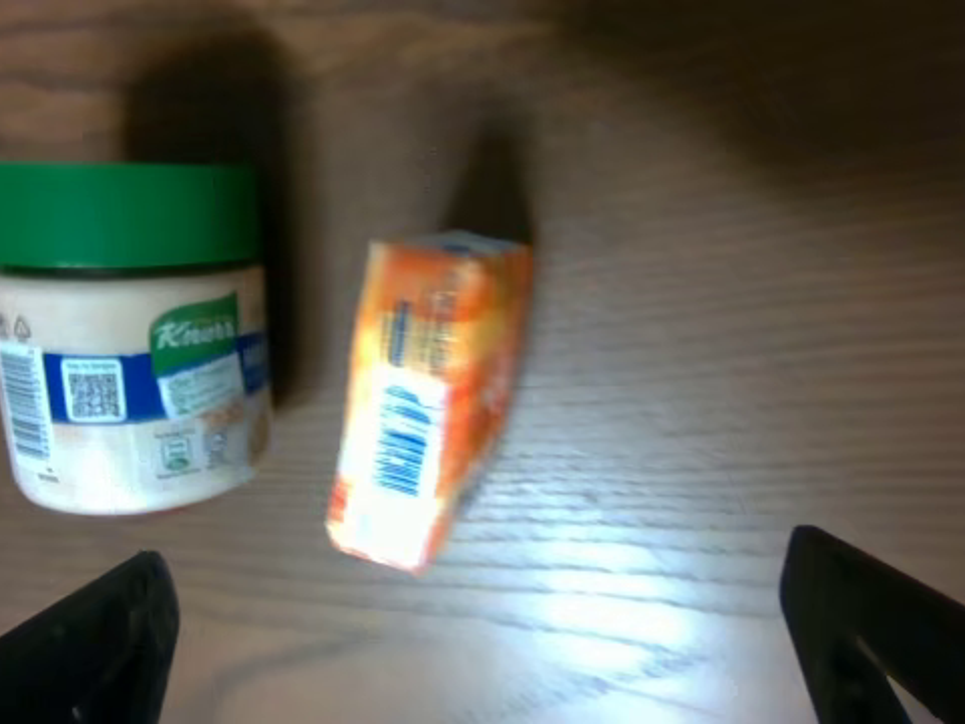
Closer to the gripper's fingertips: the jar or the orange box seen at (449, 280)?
orange box
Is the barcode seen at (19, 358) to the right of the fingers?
No
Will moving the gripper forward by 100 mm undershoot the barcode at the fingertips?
No
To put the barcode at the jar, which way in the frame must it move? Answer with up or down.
up
